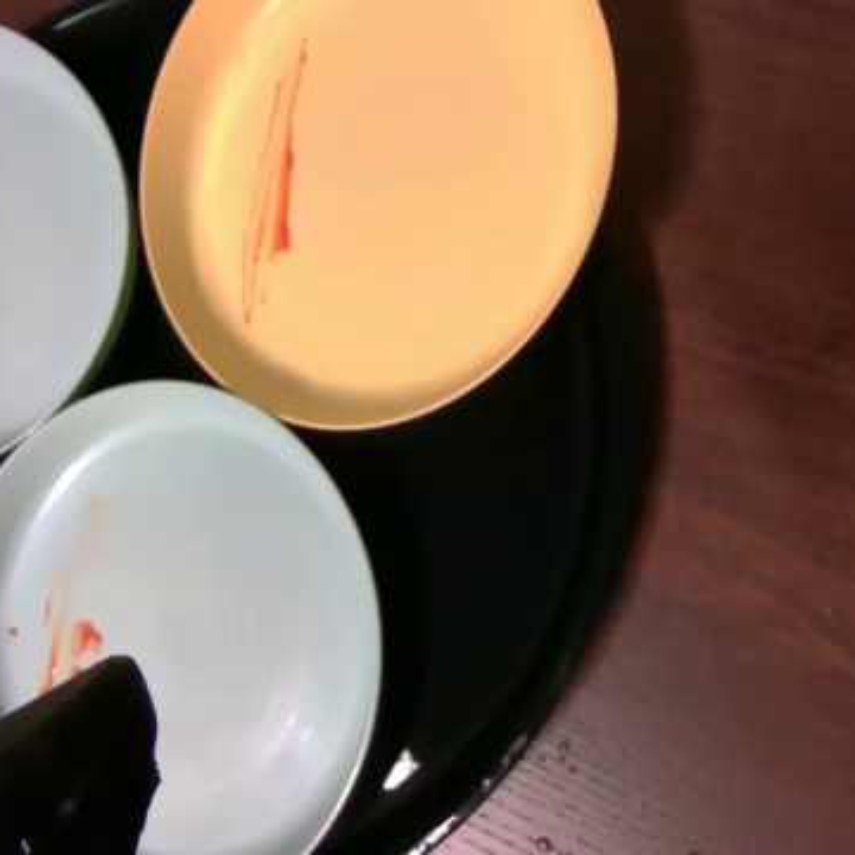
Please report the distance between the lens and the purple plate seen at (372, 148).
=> I can't spot any purple plate.
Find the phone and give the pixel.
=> I can't spot any phone.
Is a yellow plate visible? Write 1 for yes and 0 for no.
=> 1
